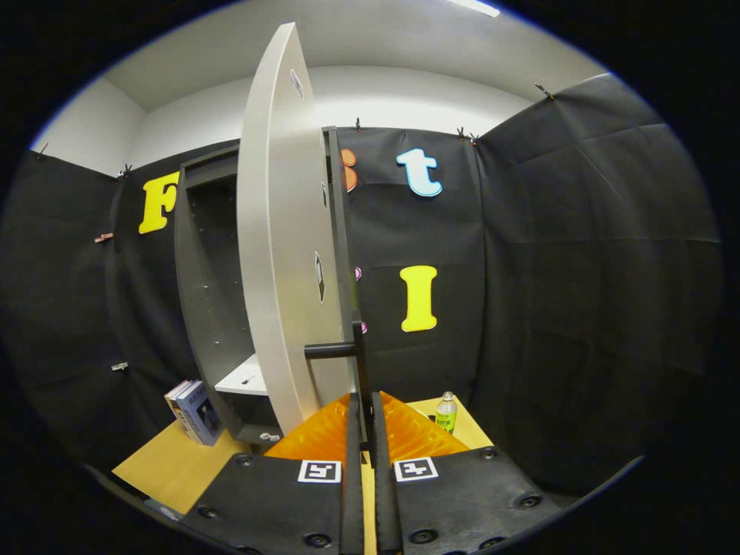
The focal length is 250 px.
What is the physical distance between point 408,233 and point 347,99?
891 mm

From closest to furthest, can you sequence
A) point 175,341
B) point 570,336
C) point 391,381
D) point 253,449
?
point 253,449 < point 570,336 < point 175,341 < point 391,381

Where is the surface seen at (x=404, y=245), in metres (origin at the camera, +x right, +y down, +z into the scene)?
(0.143, -0.153, 1.040)

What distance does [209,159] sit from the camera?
42.2cm

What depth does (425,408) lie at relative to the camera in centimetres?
76.8

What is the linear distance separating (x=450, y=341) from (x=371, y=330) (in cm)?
38.1

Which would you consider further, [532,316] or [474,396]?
[474,396]

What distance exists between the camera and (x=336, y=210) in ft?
1.36

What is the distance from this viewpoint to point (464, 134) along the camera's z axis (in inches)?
42.48

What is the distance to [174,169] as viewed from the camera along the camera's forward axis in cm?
74.8

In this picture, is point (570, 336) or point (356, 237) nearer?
point (570, 336)

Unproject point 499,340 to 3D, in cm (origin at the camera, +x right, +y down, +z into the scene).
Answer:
(61.5, 33.4, 105.5)

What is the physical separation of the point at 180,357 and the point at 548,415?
1.53 meters

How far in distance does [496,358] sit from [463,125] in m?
1.40

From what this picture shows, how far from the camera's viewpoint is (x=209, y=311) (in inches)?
19.60

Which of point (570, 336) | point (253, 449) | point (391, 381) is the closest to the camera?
point (253, 449)

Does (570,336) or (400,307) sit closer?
(570,336)

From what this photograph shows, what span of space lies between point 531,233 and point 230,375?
3.696 feet

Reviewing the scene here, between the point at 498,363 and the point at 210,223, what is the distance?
4.225 ft

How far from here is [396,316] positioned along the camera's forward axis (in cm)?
105.2

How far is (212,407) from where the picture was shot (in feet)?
1.92

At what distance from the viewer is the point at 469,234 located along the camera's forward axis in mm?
1081

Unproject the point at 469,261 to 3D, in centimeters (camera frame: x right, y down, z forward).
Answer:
(45.0, -8.5, 108.7)
